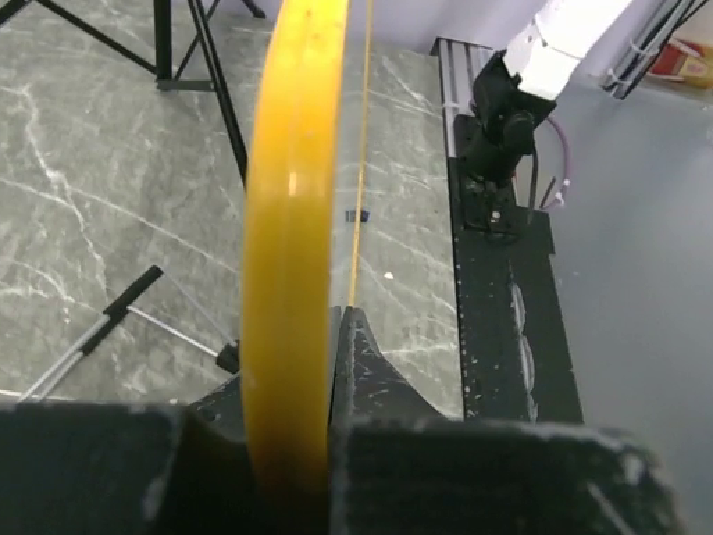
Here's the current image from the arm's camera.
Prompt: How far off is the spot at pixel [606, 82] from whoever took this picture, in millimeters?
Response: 868

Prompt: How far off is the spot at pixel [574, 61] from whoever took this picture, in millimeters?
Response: 538

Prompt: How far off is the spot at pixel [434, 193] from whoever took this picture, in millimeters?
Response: 656

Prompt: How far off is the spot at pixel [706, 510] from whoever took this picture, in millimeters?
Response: 495

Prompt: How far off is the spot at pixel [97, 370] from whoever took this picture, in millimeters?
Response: 454

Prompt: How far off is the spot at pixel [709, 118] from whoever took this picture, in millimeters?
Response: 890

